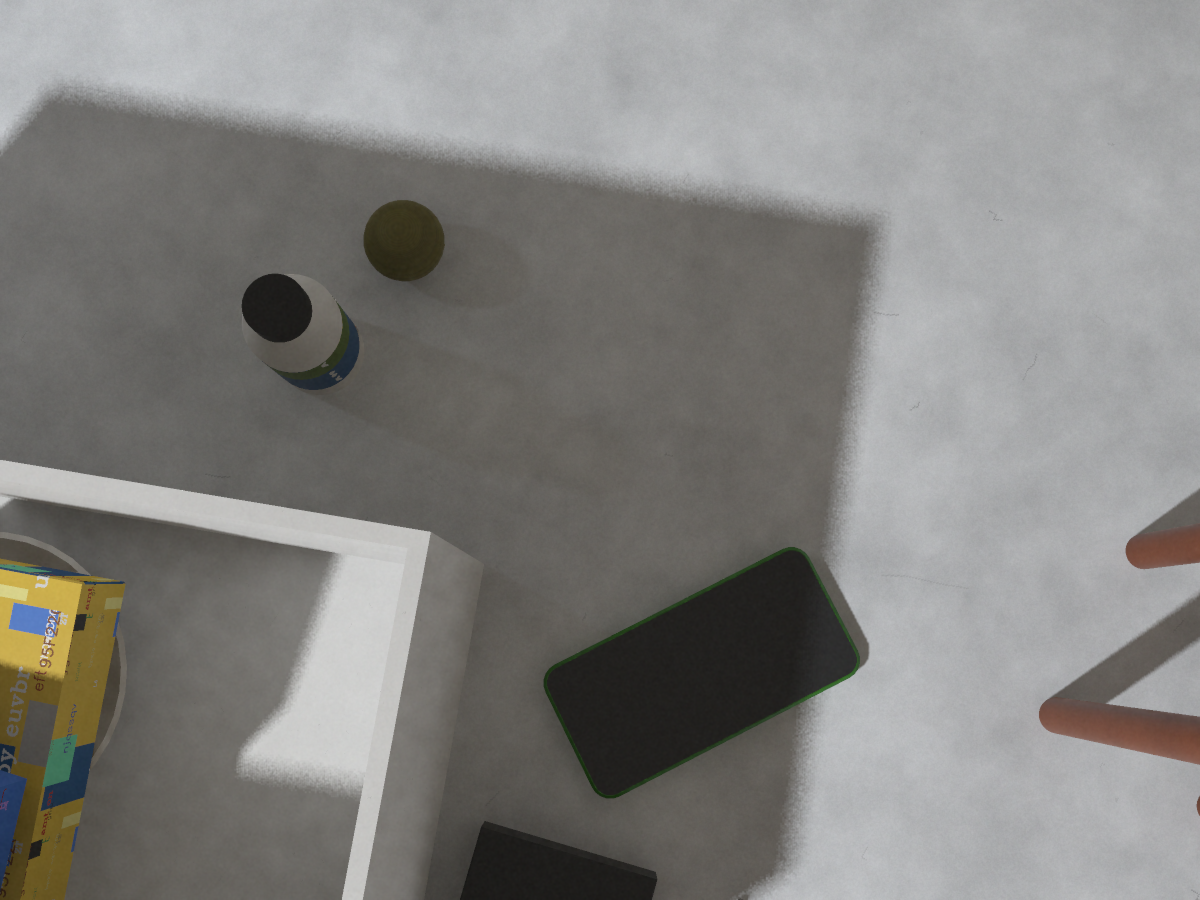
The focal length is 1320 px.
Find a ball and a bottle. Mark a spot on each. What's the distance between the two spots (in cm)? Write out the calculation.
Ball: pixel (404, 240), depth: about 67.8 cm
Bottle: pixel (301, 333), depth: about 62.1 cm
Gap across the image: about 6.6 cm
Depth gap = 67.8 - 62.1 = 5.7 cm
Straight-line distance = sqrt(gap across the image^2 + depth gap^2) = sqrt(6.6^2 + 5.7^2) = 8.7 cm
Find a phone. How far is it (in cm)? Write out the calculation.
Pixel: (701, 672)
Edge pixels: (569, 739), (833, 605)
Apparent size = sqrt((833 - 569)^2 + (739 - 605)^2) = 296 px
Real size: about 15.3 cm
Distance from the camera = focal length * real size / apparent size = 1320 * 15.3 / 296 = 68.2 cm
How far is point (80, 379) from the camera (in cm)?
71.1
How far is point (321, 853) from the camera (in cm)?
67.3
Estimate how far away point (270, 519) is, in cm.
48.0
